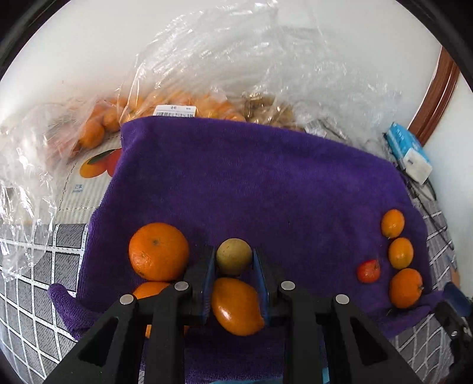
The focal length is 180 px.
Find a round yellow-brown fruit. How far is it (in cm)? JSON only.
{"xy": [234, 256], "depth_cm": 10.6}
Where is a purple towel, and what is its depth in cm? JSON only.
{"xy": [251, 183], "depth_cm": 17.1}
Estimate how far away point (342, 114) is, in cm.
22.9
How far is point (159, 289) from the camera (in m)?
0.090
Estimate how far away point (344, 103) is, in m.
0.217
